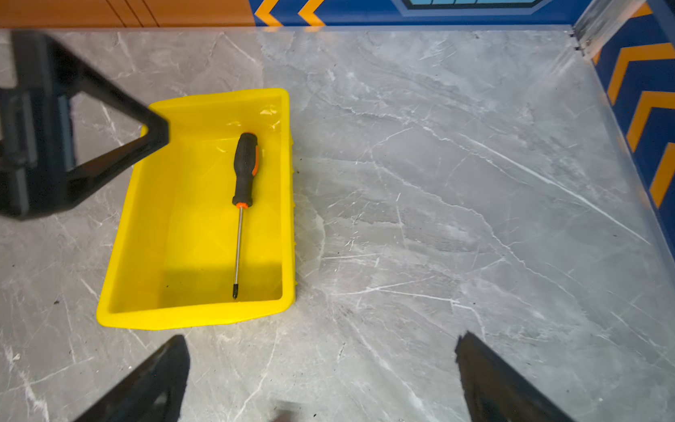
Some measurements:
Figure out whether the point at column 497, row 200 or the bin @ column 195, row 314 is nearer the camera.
bin @ column 195, row 314
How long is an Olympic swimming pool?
An Olympic swimming pool is 50 metres long.
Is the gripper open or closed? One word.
Open
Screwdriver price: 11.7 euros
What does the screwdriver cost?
The screwdriver costs 11.7 euros.
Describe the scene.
A yellow tray holding a black and orange screwdriver sits on a grey marble-patterned surface. Dark gripper parts show at the edges of the view, and blue and orange panels with chevron markings border the surface.
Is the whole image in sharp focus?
No, the middle of the scene is fairly sharp, but the dark parts near the camera are blurry.
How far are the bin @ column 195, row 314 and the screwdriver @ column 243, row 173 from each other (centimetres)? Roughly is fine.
16
